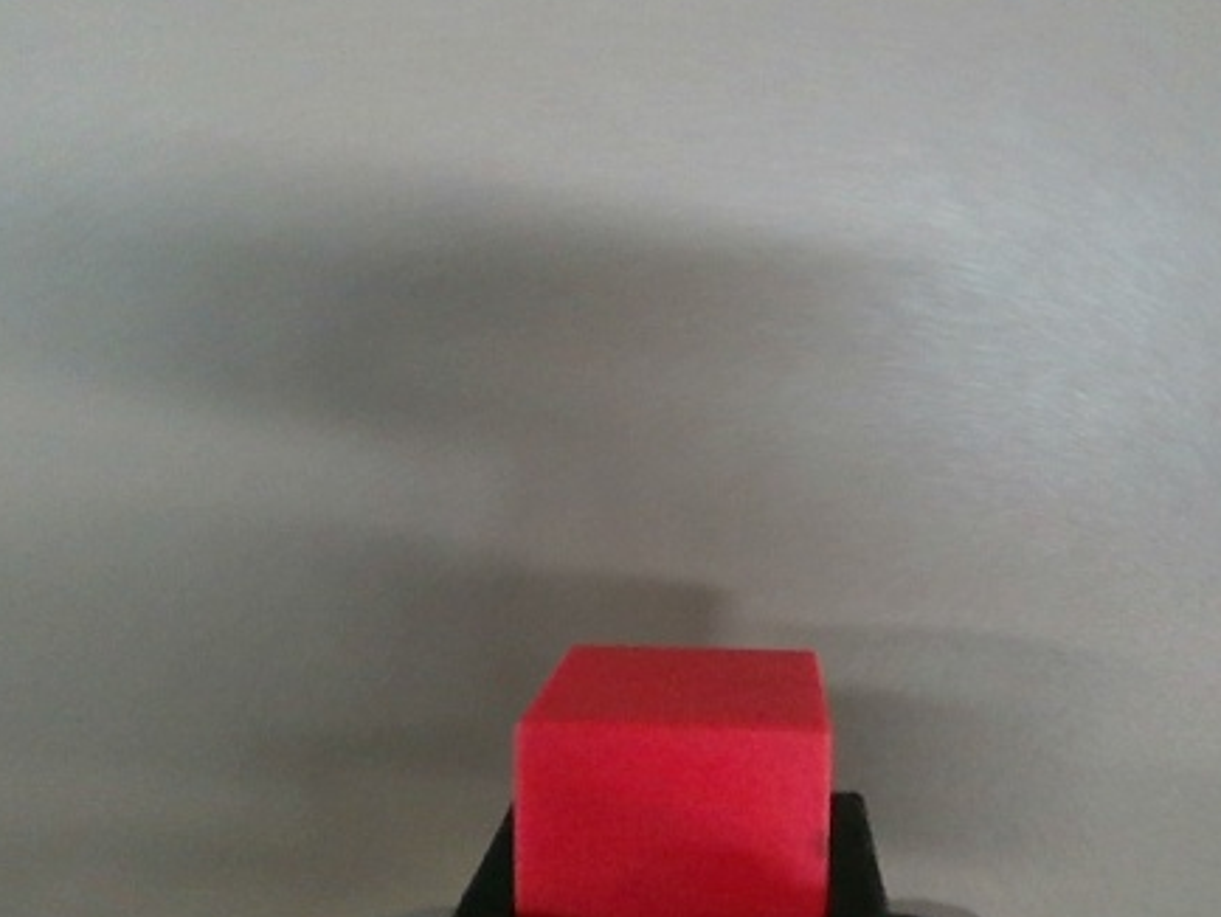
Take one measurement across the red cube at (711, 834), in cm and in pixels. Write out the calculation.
True size ~ 3.4 cm
Edges: (517, 830), (829, 837)
Apparent size = sqrt((829 - 517)**2 + (837 - 830)**2) = 312 px
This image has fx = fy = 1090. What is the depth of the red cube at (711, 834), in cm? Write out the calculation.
Distance = focal length * true size / apparent size = 1090 * 3.4 / 312 = 11.9 cm
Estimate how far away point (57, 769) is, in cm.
18.7
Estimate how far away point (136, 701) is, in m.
0.185
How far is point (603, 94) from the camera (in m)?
0.174
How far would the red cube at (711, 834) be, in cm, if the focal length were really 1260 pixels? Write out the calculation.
Distance = focal length * true size / apparent size = 1260 * 3.4 / 312 = 13.7 cm
